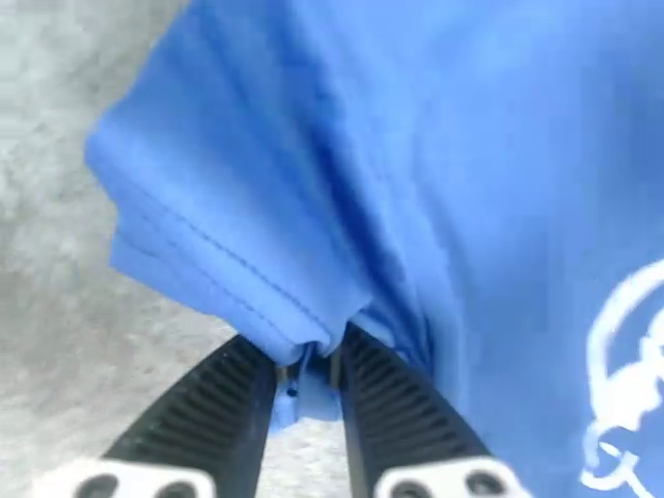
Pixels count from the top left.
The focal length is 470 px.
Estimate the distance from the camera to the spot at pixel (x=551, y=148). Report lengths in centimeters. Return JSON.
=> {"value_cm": 13.0}
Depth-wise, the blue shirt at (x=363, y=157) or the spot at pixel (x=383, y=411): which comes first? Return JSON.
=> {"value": "spot at pixel (x=383, y=411)"}
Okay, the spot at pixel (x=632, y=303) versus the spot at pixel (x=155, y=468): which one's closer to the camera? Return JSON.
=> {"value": "spot at pixel (x=155, y=468)"}
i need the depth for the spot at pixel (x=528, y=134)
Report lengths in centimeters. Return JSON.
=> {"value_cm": 12.8}
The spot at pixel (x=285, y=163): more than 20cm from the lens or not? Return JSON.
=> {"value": false}
